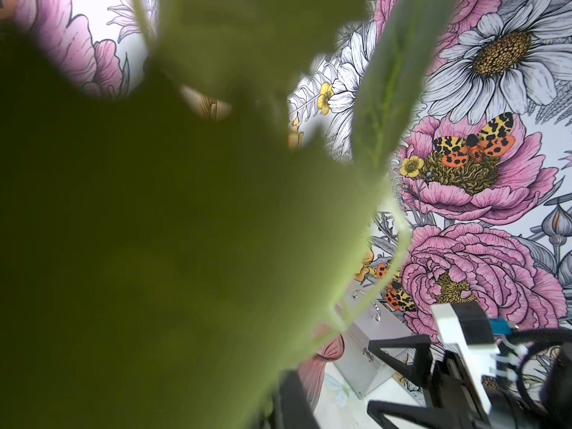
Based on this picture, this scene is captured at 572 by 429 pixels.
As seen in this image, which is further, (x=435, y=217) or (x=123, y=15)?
(x=435, y=217)

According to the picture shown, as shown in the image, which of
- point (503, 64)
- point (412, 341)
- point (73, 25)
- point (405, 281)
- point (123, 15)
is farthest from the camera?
point (405, 281)

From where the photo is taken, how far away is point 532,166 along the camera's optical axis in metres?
0.561

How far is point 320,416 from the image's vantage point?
612 mm

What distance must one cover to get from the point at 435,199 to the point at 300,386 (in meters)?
0.754

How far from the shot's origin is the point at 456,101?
635mm

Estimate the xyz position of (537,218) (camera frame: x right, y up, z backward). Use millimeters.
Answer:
(545, -7, -566)

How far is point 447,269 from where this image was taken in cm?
69.7

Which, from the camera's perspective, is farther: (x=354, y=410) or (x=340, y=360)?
(x=340, y=360)

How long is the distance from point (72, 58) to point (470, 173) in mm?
807

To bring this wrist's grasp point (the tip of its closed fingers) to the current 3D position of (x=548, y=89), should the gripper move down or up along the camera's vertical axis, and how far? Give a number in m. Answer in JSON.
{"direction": "up", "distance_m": 0.290}

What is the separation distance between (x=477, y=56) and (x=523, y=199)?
329mm

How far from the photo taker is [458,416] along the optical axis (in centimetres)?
24.2

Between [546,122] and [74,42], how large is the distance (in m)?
0.834

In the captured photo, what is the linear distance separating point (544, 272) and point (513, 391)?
0.446 m

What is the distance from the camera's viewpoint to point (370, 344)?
14.30 inches

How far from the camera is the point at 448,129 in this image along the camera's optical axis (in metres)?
0.655

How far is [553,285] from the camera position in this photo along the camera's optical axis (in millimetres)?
563

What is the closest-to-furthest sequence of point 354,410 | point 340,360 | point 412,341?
point 412,341 → point 354,410 → point 340,360

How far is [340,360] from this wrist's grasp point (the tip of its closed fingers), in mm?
739

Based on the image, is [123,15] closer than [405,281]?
Yes

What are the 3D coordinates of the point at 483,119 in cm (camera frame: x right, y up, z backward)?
(46.9, 21.3, -60.5)

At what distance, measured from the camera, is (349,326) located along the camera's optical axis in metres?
0.696

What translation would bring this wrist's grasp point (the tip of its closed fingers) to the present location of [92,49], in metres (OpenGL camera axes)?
(-0.225, 0.232, -0.169)

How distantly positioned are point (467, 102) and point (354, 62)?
0.974 ft

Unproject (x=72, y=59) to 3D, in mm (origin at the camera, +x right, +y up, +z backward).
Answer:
(-249, 168, -258)

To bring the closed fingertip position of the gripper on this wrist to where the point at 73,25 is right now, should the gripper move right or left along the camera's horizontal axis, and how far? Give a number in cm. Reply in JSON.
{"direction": "left", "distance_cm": 23.5}
